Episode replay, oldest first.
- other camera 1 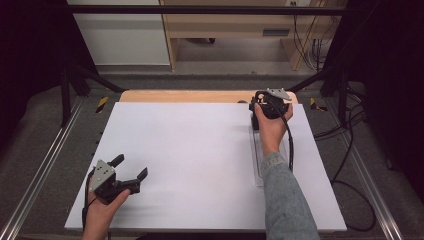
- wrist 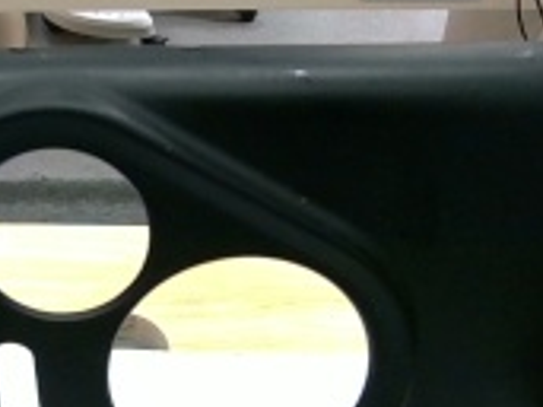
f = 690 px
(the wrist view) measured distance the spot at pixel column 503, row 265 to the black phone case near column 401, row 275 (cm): 1.2
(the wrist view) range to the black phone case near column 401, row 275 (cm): 8.1
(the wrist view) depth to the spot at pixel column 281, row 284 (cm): 31.0
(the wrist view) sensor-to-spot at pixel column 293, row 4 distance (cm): 127.8
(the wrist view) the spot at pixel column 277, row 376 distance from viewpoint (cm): 25.1
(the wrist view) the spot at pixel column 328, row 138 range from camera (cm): 7.4
